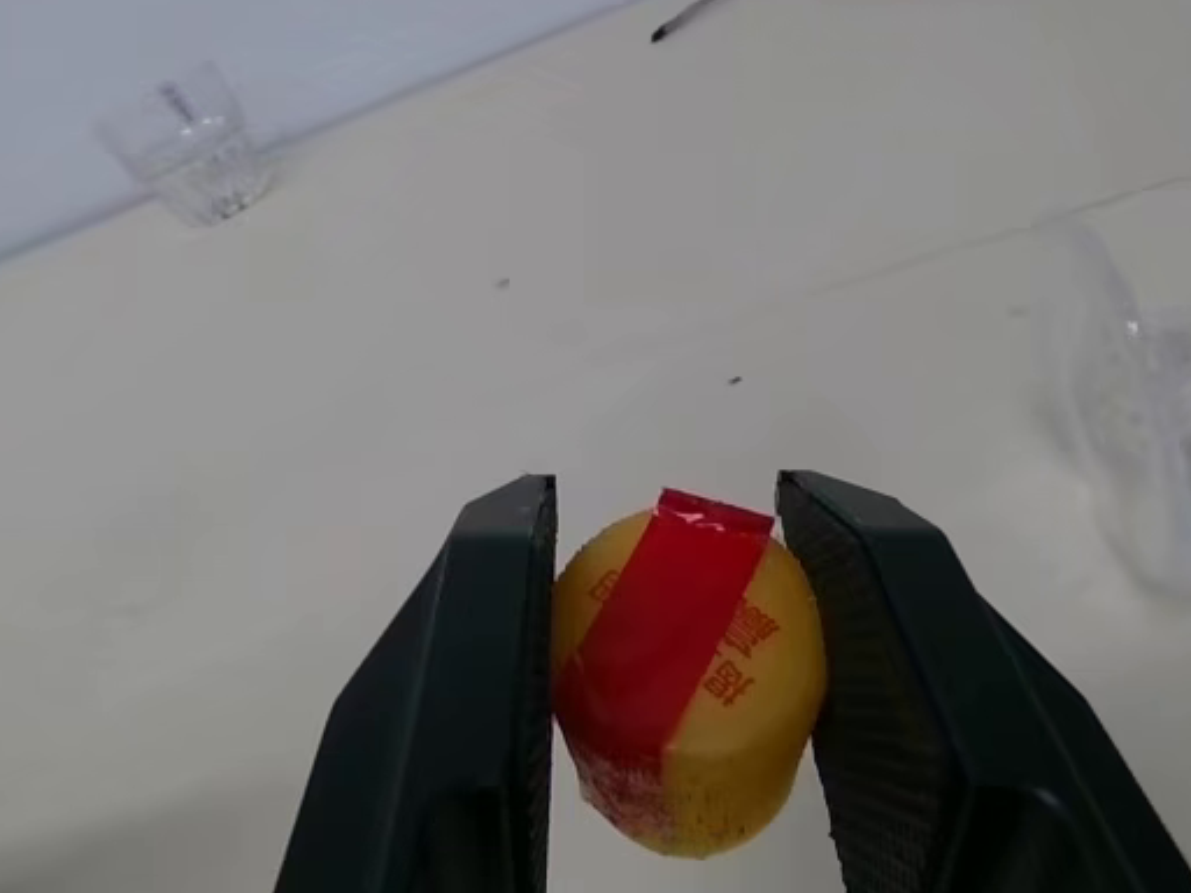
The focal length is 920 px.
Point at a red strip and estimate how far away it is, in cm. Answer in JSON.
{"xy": [626, 682], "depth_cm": 7.6}
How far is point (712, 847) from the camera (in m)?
0.082
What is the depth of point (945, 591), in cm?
7.1
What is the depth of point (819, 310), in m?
0.270
